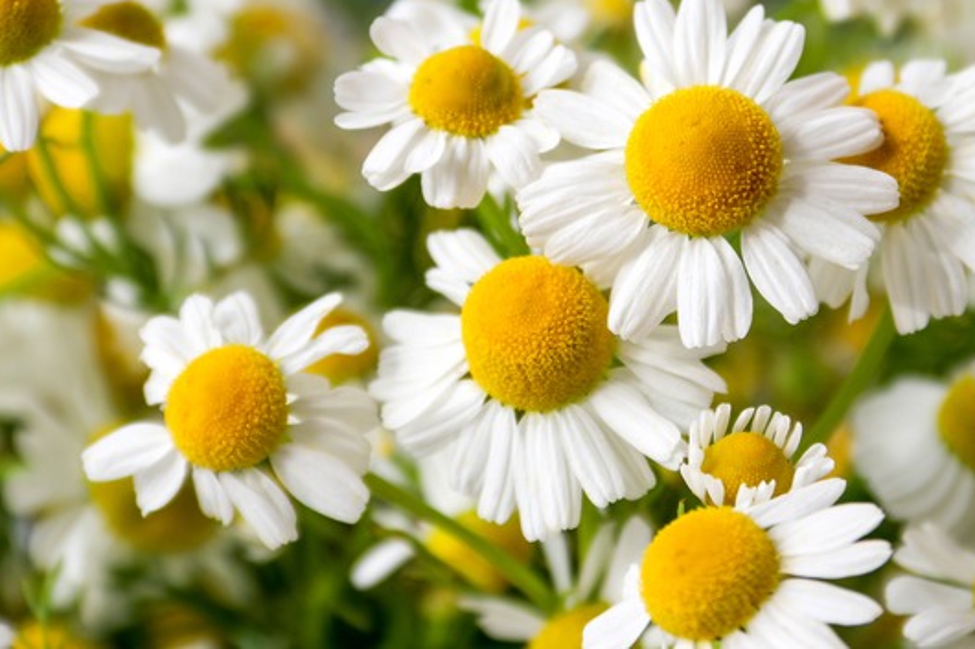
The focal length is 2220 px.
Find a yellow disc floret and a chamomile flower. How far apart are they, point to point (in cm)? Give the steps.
Yellow disc floret: pixel (703, 160), depth ≈ 11.9 cm
Chamomile flower: pixel (705, 175), depth ≈ 11.9 cm
Gap across the image ≈ 0.1 cm
Depth gap = 11.9 − 11.9 = 0.0 cm
Total distance = √(gap across the image² + depth gap²) = √(0.1² + 0.0²) = 0.1 cm
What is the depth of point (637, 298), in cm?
11.8
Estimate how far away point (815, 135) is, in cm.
12.2
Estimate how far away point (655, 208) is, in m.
0.121
